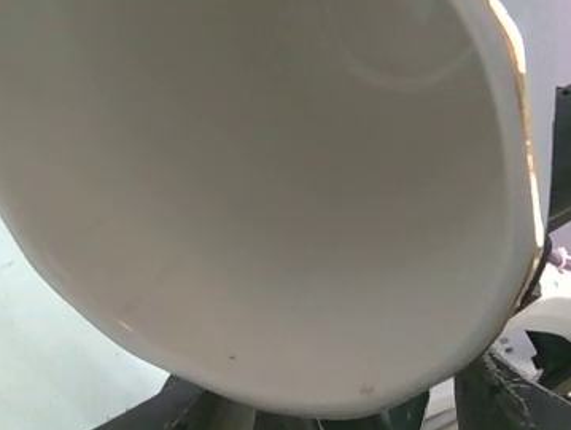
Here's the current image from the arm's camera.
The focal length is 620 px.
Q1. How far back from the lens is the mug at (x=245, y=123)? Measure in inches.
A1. 4.8 in

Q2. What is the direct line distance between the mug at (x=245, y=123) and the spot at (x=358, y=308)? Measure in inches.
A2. 1.6 in

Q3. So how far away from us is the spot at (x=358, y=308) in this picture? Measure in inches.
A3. 4.2 in

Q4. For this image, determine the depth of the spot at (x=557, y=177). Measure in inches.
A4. 11.1 in

